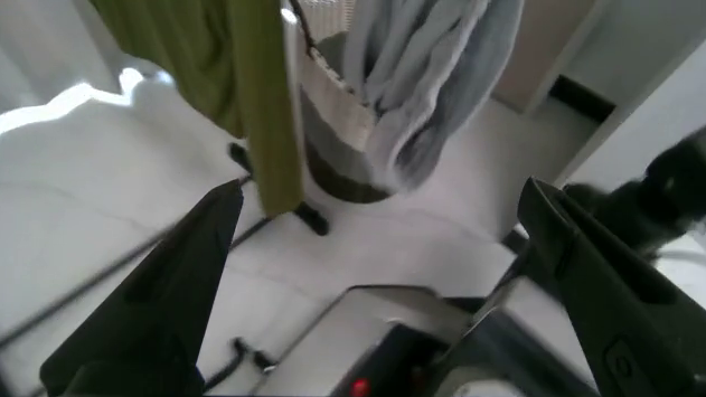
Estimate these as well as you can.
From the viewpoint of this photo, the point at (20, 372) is seventy-three centimetres away.
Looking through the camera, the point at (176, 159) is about one hundred seven centimetres away.
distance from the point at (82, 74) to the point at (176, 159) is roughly forty centimetres
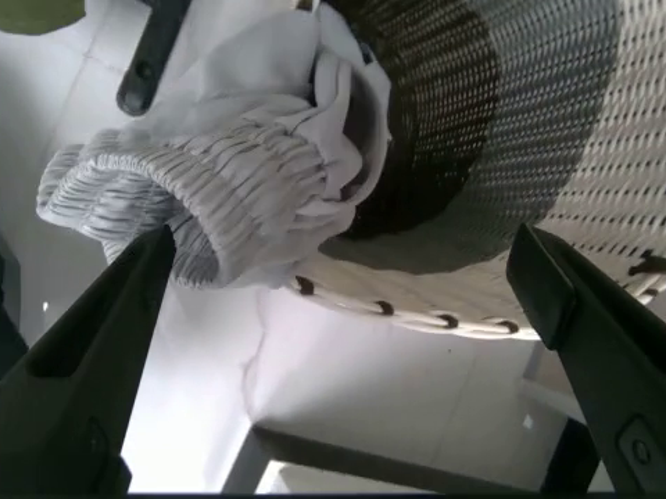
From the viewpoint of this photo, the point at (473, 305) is twenty-eight centimetres away.
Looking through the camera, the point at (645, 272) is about thirty-two centimetres away.
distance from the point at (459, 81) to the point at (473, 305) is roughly forty-six centimetres
